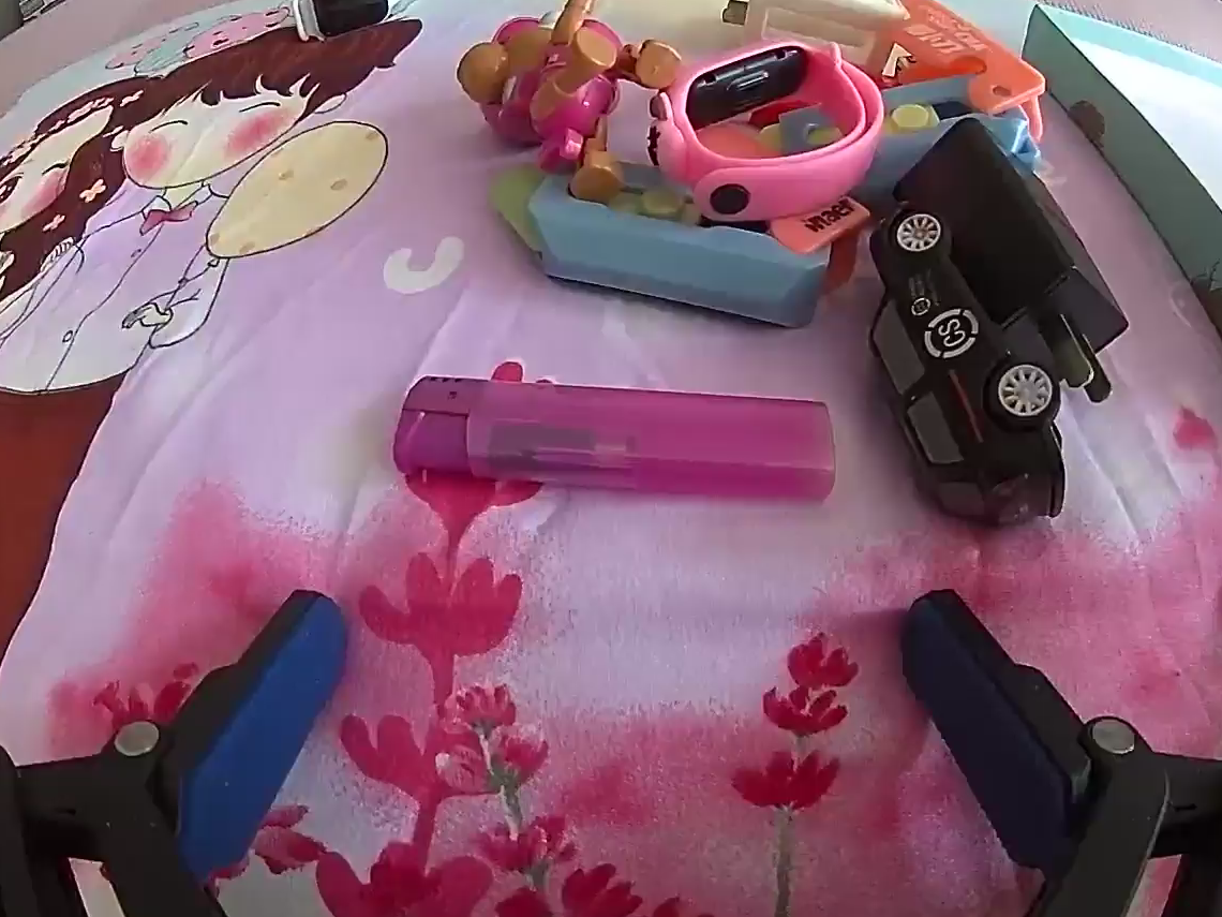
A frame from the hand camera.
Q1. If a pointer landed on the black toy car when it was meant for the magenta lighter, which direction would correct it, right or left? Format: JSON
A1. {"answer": "left"}

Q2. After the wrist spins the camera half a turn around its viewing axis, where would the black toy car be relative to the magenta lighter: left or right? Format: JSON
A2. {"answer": "left"}

